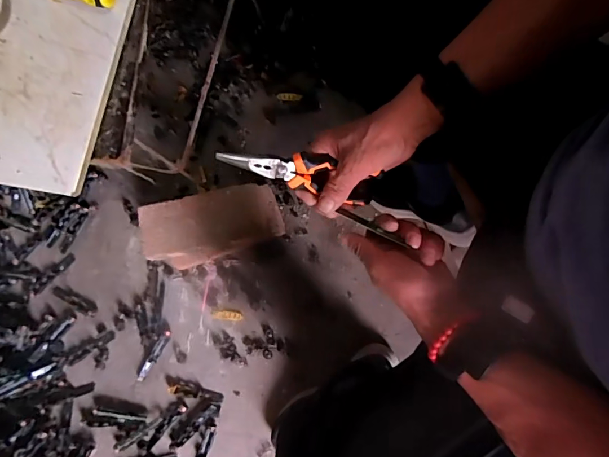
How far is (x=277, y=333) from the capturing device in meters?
0.793

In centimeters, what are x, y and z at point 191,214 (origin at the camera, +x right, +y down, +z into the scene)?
(-19.7, -2.5, 76.7)

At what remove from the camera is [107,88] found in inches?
17.09

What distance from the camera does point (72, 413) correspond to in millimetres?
821

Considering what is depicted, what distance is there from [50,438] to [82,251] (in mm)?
335

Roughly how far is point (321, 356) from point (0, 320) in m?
0.580

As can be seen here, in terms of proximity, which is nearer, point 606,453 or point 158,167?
point 606,453

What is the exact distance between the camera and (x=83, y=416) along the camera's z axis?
2.655ft

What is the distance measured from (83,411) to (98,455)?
0.082 meters

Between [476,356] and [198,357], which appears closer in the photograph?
[476,356]

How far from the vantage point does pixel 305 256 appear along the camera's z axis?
81.0 centimetres

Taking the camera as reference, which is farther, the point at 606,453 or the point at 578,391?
the point at 578,391

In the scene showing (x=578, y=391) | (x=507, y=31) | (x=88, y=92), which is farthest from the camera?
(x=88, y=92)

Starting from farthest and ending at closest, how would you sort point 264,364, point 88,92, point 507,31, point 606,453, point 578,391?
point 264,364, point 88,92, point 507,31, point 578,391, point 606,453

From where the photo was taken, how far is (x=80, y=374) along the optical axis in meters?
0.824

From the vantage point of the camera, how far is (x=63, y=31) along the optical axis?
0.445m

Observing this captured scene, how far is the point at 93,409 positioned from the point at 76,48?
0.647 meters

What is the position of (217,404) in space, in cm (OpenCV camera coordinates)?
(-15.4, 31.9, 78.2)

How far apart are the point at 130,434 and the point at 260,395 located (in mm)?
240

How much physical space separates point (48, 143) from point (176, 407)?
548mm

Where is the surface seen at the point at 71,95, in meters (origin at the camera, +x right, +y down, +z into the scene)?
(-0.225, -0.130, 0.432)

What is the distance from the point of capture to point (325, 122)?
2.729ft

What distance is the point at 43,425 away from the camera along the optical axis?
799 millimetres
